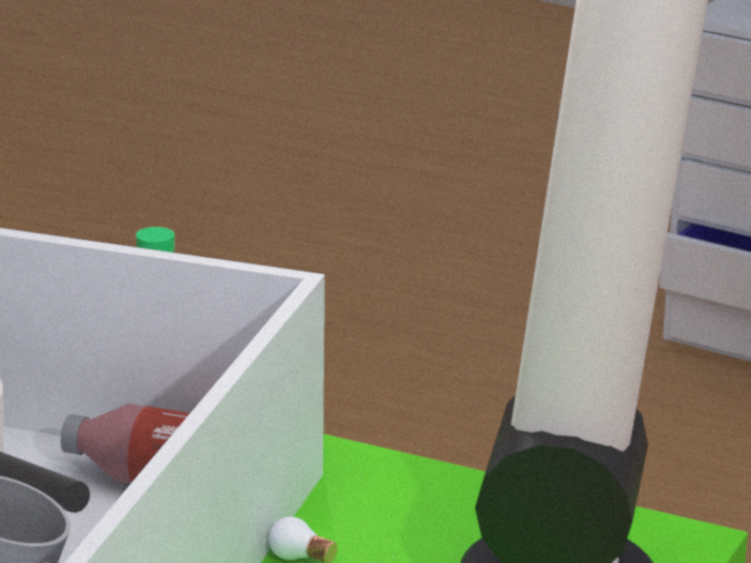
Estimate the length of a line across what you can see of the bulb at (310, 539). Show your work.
Actual span ≈ 4.8 cm
Opposite edges: (269, 537), (334, 541)
Span in pixels = √((334 − 269)² + (541 − 537)²) = 65 px
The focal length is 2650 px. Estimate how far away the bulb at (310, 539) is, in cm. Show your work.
Distance from the camera = focal length × actual span ÷ span in pixels = 2650 × 4.8 ÷ 65 = 195.7 cm
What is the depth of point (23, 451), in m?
2.075
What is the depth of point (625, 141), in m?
1.684
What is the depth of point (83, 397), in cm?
208.0
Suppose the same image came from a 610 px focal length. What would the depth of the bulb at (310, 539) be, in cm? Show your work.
Distance from the camera = focal length × actual span ÷ span in pixels = 610 × 4.8 ÷ 65 = 45.0 cm
